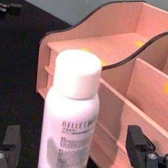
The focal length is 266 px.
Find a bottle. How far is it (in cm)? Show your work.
Location: (66, 131)
Edges: (43, 119), (94, 125)
Apparent size = √((94 - 43)² + (125 - 119)²) = 51 px
Real size ≈ 4.2 cm
Depth = focal length · real size / apparent size = 266 · 4.2 / 51 = 21.9 cm
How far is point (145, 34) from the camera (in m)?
0.439
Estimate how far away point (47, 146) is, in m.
0.220
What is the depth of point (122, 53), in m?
0.370
